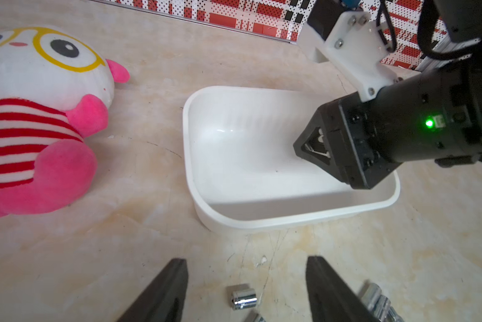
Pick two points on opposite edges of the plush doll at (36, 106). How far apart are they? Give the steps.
Physical size ≈ 16.1 cm
Opposite edges: (36, 26), (36, 213)
Apparent size = 213 - 26 = 187 px
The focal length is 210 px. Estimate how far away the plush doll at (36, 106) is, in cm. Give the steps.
Depth = focal length * physical size / apparent size = 210 * 16.1 / 187 = 18.1 cm
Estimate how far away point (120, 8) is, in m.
0.424
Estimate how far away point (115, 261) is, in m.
0.186
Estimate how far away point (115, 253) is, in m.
0.189
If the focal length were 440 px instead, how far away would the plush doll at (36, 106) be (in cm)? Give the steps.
Depth = focal length * physical size / apparent size = 440 * 16.1 / 187 = 37.9 cm
